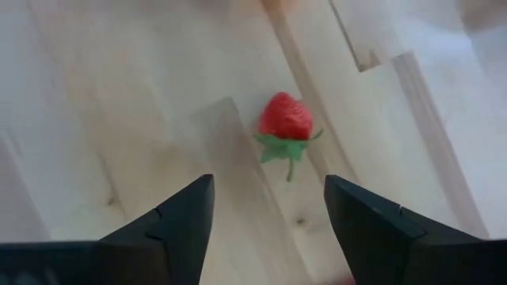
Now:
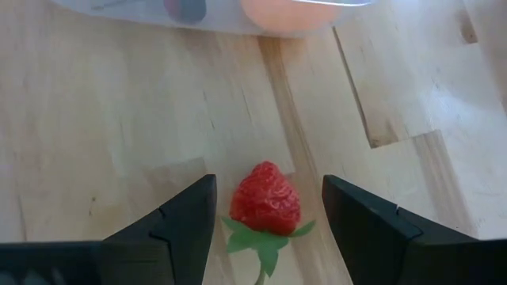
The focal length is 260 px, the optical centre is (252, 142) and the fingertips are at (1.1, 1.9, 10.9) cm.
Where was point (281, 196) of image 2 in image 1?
[297, 112]
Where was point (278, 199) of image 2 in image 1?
[295, 114]
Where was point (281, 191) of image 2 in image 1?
[296, 109]
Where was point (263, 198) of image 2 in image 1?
[284, 115]
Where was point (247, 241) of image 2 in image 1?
[277, 148]
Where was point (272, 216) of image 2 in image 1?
[292, 126]
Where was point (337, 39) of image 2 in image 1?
out of view
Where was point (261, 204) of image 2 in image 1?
[283, 119]
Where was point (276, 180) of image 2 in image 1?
[291, 102]
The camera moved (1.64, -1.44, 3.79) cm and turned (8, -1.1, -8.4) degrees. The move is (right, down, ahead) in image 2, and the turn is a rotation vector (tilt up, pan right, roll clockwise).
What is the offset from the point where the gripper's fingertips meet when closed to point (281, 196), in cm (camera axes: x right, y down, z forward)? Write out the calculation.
Same point in image 1: (297, 112)
Lens distortion: small
With the camera's turn undone = (297, 112) rotated by (-8, 1.1, 8.4) degrees = (303, 156)
Parallax in y = 156 - 196 = -40 px
Pixels from centre = 156 - 142 = 14 px
Depth = (focal length * move down - pixels from centre * move ahead) / parallax = (260 * (-1.44) - 14 * 3.79) / (-40) = (-374.4 - 53.06) / (-40) = -427.46 / (-40) = 10.7 cm
Right of the camera = (x - centre x) * depth / focal length = (281 - 252) * 10.7 / 260 = 1.2 cm
Down from the camera = (y - centre y) * depth / focal length = (196 - 142) * 10.7 / 260 = 2.2 cm
Offset = (right, down, depth) - fingertips = (1.2, 2.2, 10.7) - (1.1, 1.9, 10.9) = (0.1, 0.3, -0.2) cm
If I closed now, would that point be between the fingertips? yes
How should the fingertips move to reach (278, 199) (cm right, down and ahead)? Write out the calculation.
Same point in image 1: (295, 114)
Lens distortion: small
With the camera's turn undone = (295, 114) rotated by (-8, 1.1, 8.4) degrees = (301, 157)
Parallax in y = 157 - 199 = -42 px
Pixels from centre = 157 - 142 = 15 px
Depth = (focal length * move down - pixels from centre * move ahead) / parallax = (260 * (-1.44) - 15 * 3.79) / (-42) = (-374.4 - 56.85) / (-42) = -431.25 / (-42) = 10.3 cm
Right of the camera = (x - centre x) * depth / focal length = (278 - 252) * 10.3 / 260 = 1.0 cm
Down from the camera = (y - centre y) * depth / focal length = (199 - 142) * 10.3 / 260 = 2.3 cm
Offset = (right, down, depth) - fingertips = (1.0, 2.3, 10.3) - (1.1, 1.9, 10.9) = (-0.1, 0.4, -0.6) cm
If I closed now, would that point be between the fingertips? yes
